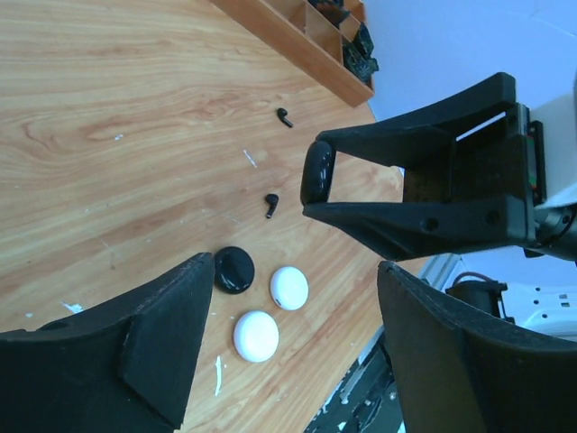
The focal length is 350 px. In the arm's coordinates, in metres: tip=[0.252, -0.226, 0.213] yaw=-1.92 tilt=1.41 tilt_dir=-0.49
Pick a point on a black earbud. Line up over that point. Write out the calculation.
Black earbud: pixel (281, 112)
Where the gripper would land: (127, 327)
Offset right in the picture ~ 0.134 m
Offset up in the picture ~ 0.317 m
Picture right, in the arm's axes = (cos(yaw), sin(yaw)) = (cos(-1.92), sin(-1.92)) = (-0.342, -0.940)
Picture up, in the arm's axes = (-sin(yaw), cos(yaw)) = (0.940, -0.342)
Move = offset right * picture right + offset up * picture up = 0.134 * (-0.342, -0.940) + 0.317 * (0.940, -0.342) = (0.252, -0.234) m
Goal = tip + move = (0.252, -0.226) + (0.252, -0.234) = (0.504, -0.460) m
Distance to move = sqrt(0.252**2 + (-0.234)**2) = 0.344 m
Lined up to begin with (within 0.02 m)? 0.344 >= 0.02, so no
